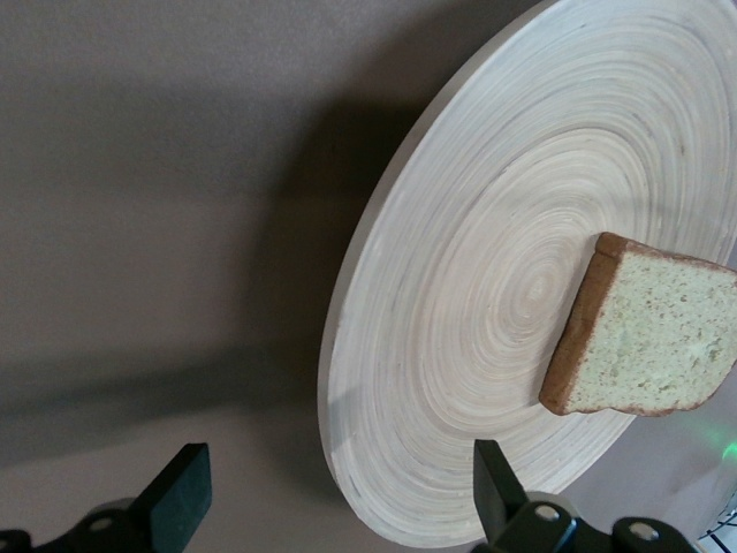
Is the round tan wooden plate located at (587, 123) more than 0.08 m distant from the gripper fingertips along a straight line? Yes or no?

Yes.

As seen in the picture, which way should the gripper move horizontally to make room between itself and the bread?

left

